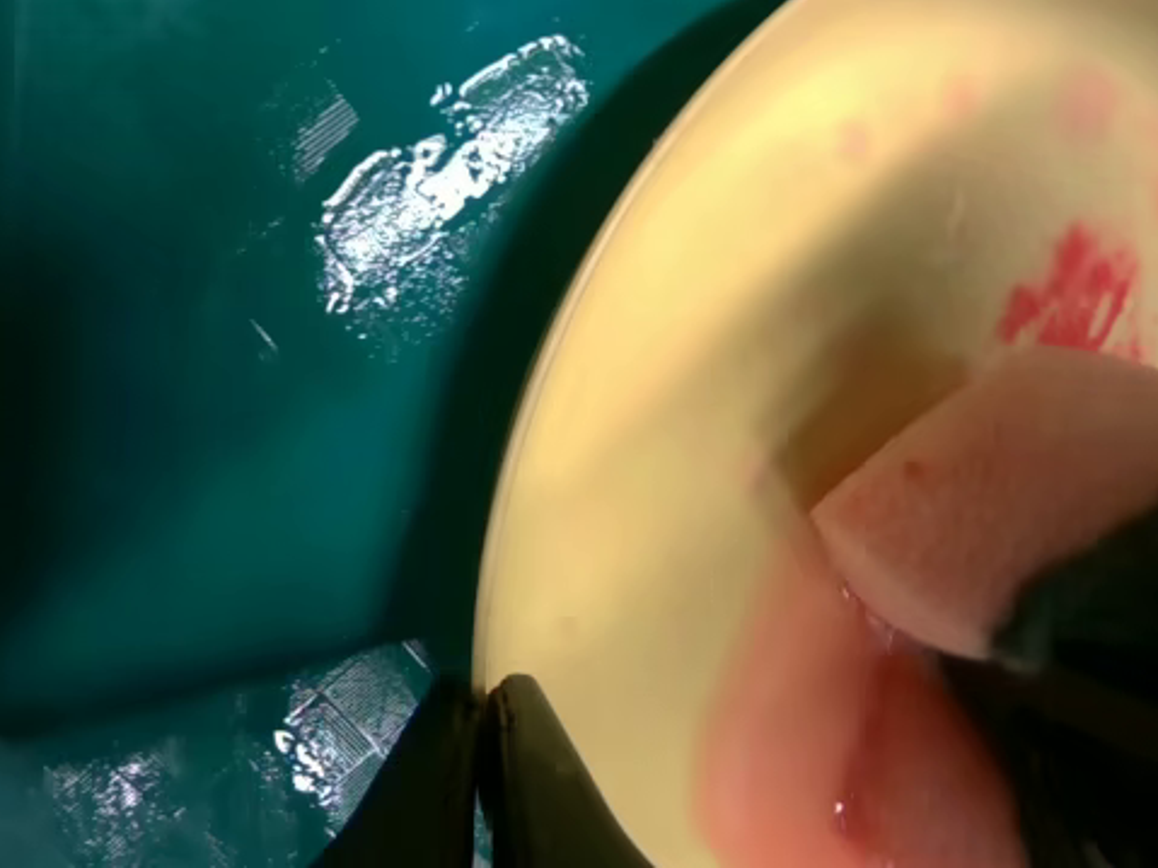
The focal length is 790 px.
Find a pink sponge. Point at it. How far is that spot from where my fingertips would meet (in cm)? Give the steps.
Where the fingertips would meet: at (473, 713), depth: about 9.5 cm
Pink sponge: at (1072, 436), depth: about 10.3 cm
Ahead = object depth - fingertip depth = 10.3 - 9.5 = 0.8 cm
Right of the fingertips: about 8.0 cm
Down from the fingertips: about -3.4 cm
Total distance = sqrt(ahead^2 + right^2 + down^2) = sqrt(0.8^2 + 8.0^2 + (-3.4)^2) = 8.7 cm
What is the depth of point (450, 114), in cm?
9.8
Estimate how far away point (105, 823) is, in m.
0.101
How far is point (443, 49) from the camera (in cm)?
9.6
